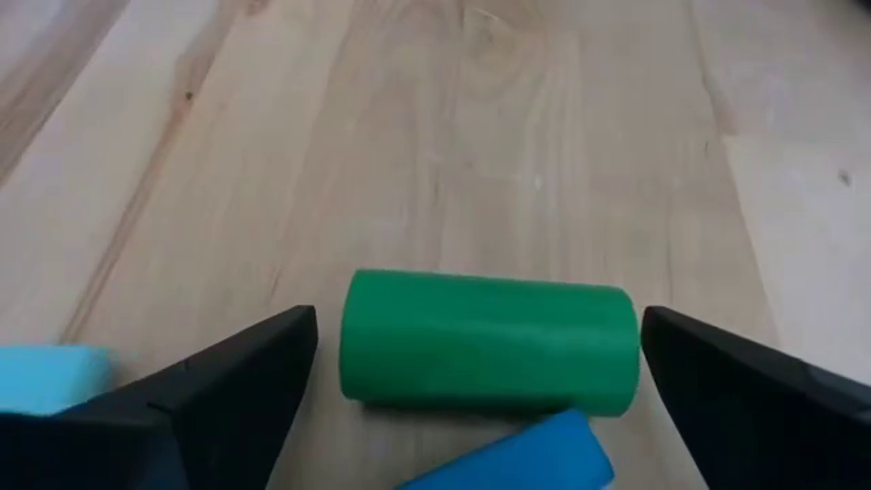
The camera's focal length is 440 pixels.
If this image were rotated 180 degrees, on which side of the green cylinder at pixel (460, 342) would the light blue block at pixel (52, 374) be, left or right?
=> right
If the green cylinder at pixel (460, 342) should be pushed toward the light blue block at pixel (52, 374), do the fingers go on its left or right side in the camera image?
=> right
